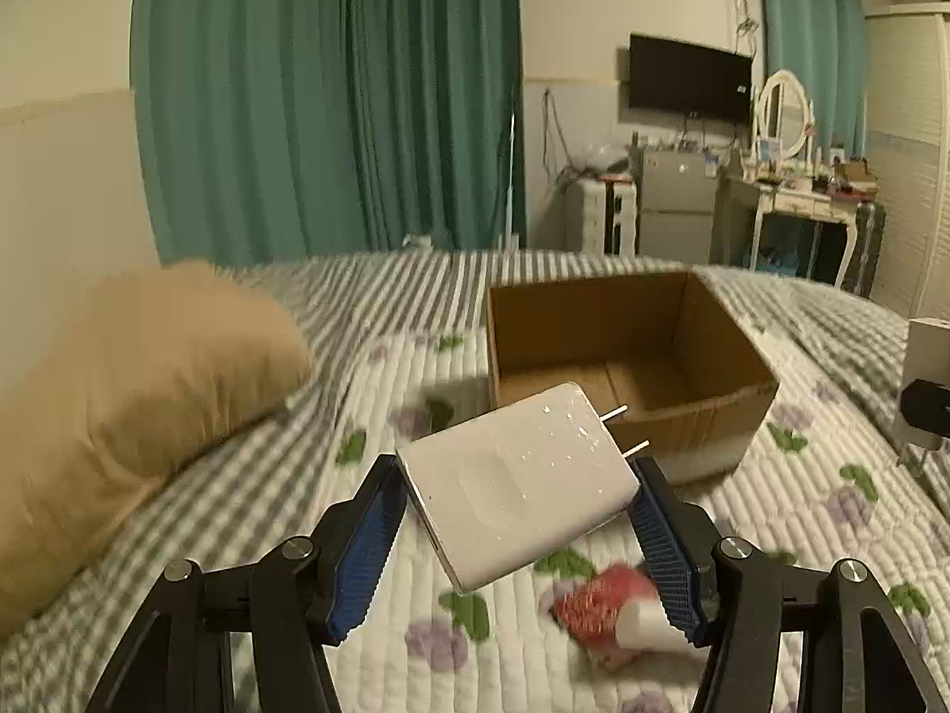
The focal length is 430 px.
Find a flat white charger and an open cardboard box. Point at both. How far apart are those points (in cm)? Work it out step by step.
Flat white charger: pixel (524, 491), depth ~ 9.4 cm
Open cardboard box: pixel (708, 350), depth ~ 40.0 cm
Gap across the image ~ 19.3 cm
Depth gap = 40.0 - 9.4 = 30.6 cm
Total distance = sqrt(gap across the image**2 + depth gap**2) = sqrt(19.3**2 + 30.6**2) = 36.2 cm
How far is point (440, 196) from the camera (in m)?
2.283
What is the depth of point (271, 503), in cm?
25.5
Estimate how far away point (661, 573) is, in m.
0.081
